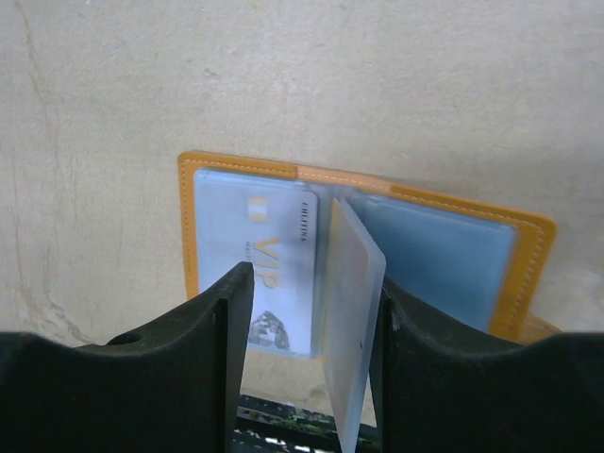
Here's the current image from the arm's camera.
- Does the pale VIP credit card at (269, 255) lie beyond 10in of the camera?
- no
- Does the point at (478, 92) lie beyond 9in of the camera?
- no
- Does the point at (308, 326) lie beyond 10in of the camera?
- no
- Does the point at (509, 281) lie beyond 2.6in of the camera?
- yes
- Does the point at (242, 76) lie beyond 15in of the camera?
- no
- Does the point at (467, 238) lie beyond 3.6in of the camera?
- yes
